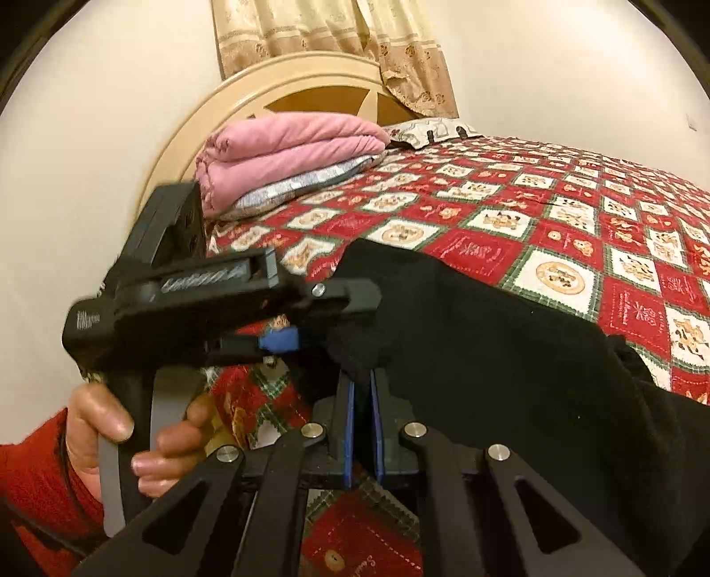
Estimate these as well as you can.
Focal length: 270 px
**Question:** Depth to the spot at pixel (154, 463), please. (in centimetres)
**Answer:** 8.6 centimetres

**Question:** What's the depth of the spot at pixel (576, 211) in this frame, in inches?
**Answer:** 12.1 inches

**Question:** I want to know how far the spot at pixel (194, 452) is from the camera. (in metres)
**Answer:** 0.104 metres

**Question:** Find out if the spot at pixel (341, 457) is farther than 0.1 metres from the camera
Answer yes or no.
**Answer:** No

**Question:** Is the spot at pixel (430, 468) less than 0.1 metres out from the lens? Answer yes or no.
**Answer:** Yes

